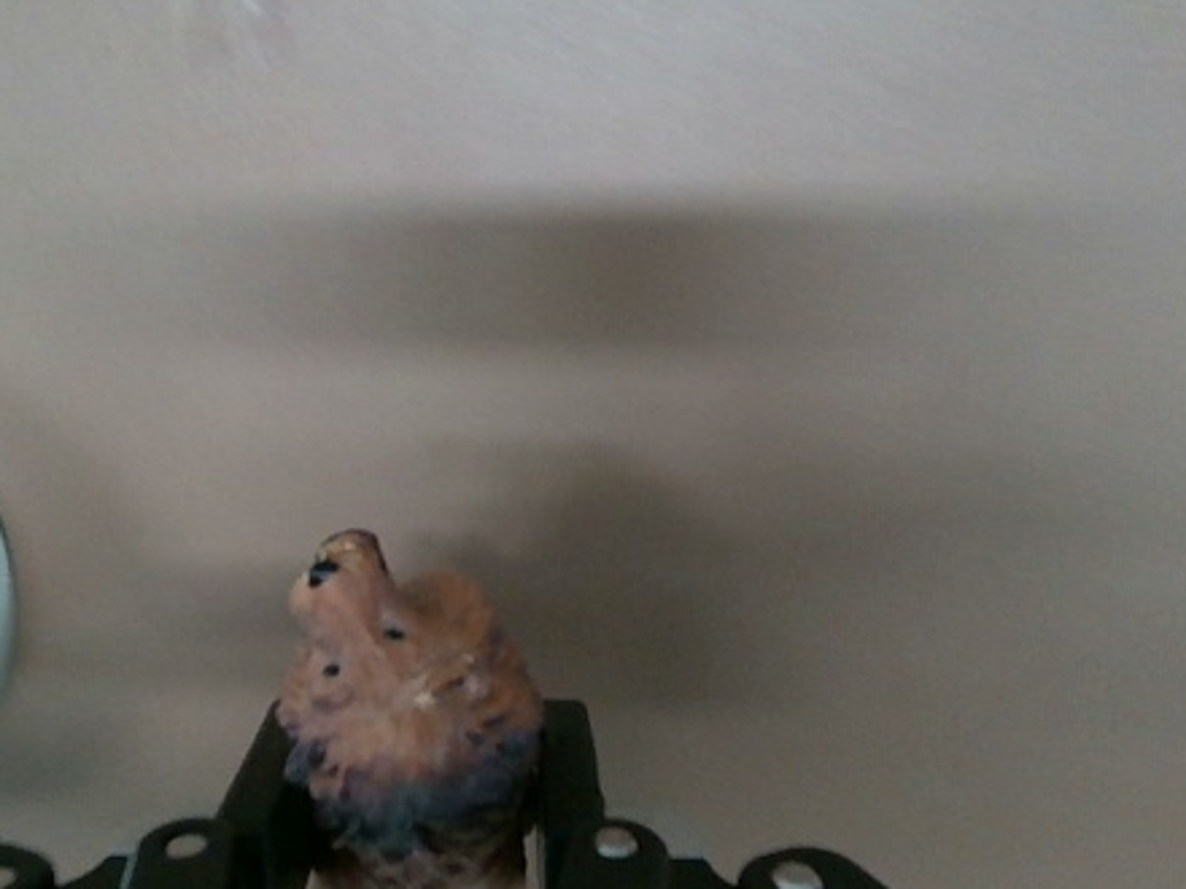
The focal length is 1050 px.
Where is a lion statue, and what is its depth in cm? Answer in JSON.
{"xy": [402, 720], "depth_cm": 12.8}
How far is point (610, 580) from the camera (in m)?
0.230
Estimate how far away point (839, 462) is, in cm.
21.8
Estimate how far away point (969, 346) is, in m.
0.209
